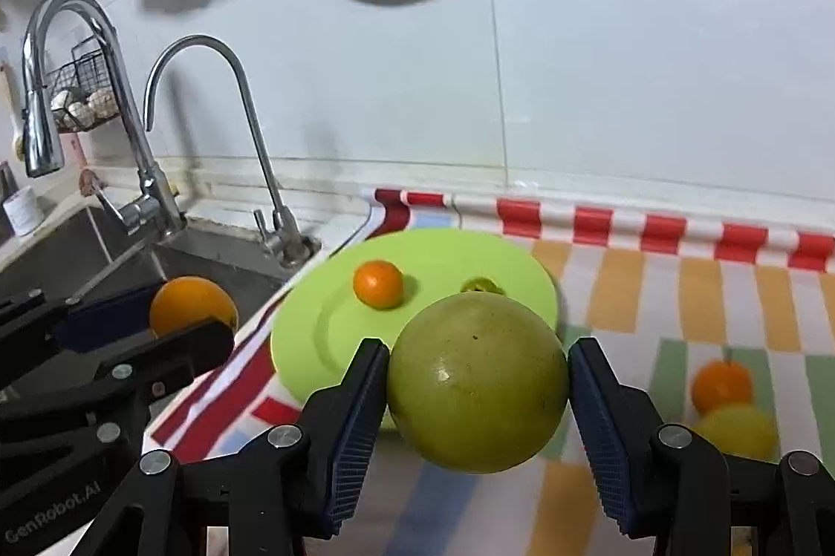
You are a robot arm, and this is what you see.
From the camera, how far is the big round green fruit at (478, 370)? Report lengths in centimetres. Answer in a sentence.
The range from the camera to the big round green fruit at (478, 370) is 9.9 cm.
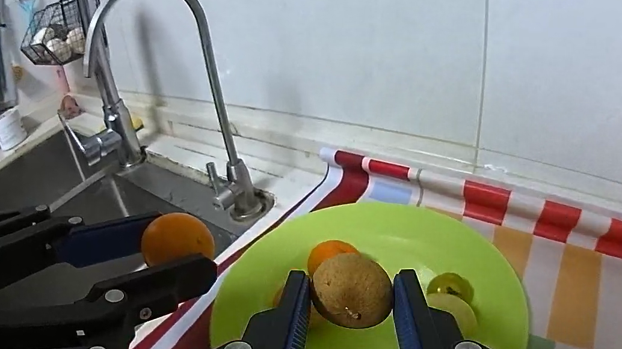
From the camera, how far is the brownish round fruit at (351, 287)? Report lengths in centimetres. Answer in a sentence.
The range from the camera to the brownish round fruit at (351, 287) is 11.0 cm.
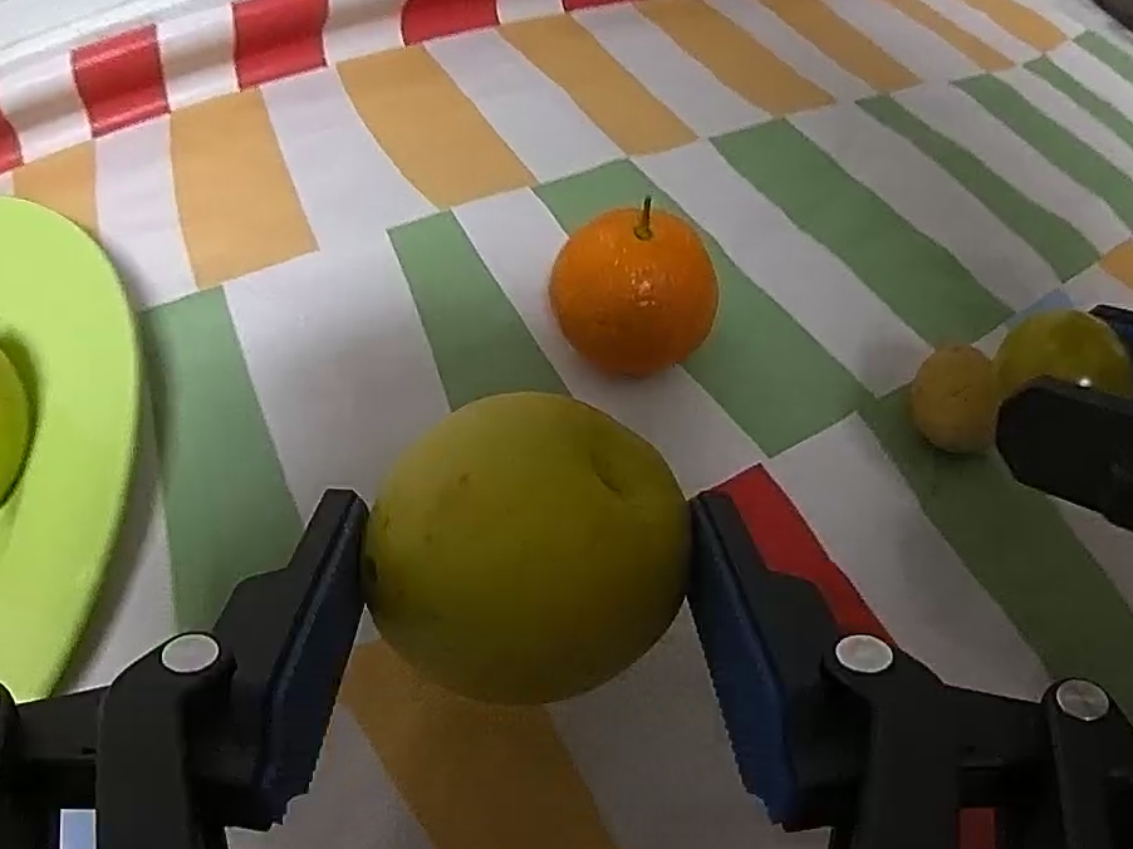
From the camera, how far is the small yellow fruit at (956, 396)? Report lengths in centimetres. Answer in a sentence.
The range from the camera to the small yellow fruit at (956, 396) is 15.9 cm.
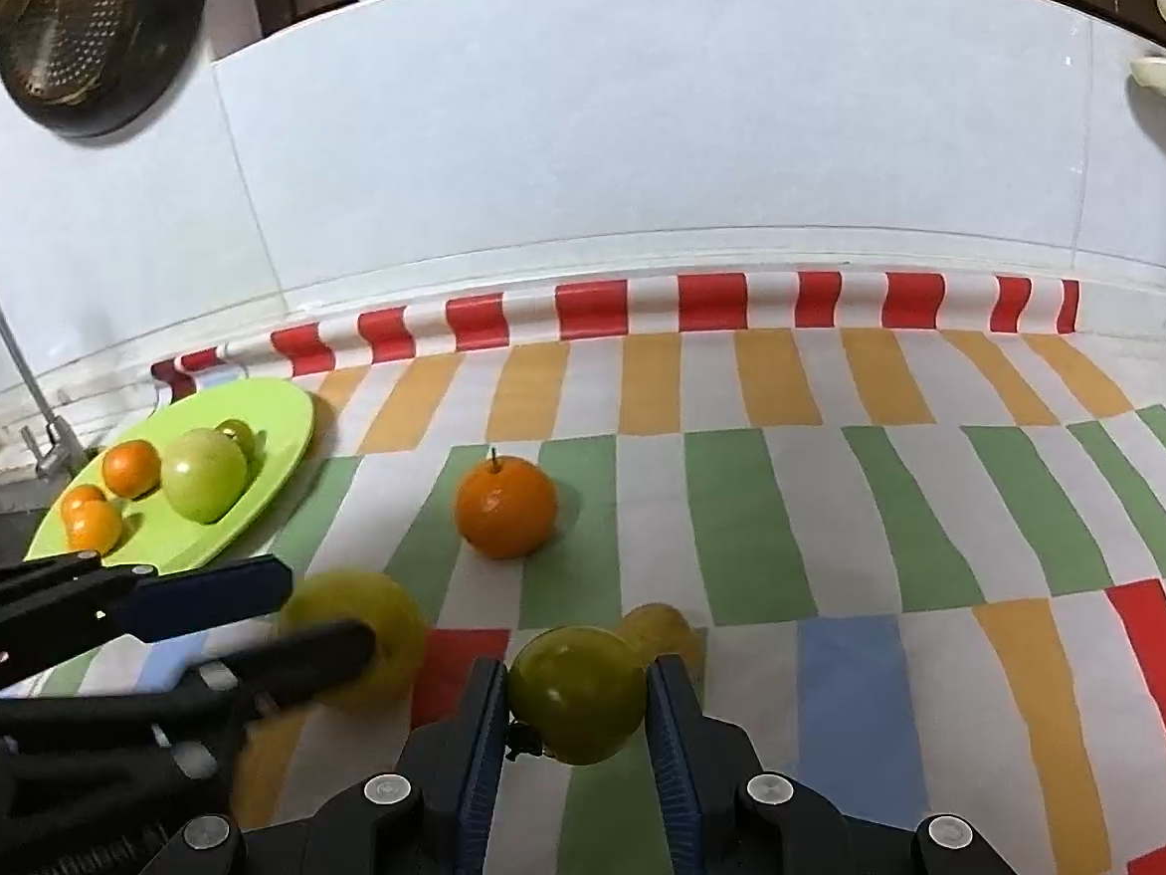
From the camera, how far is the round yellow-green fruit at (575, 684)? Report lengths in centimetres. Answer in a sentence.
The range from the camera to the round yellow-green fruit at (575, 684) is 11.0 cm.
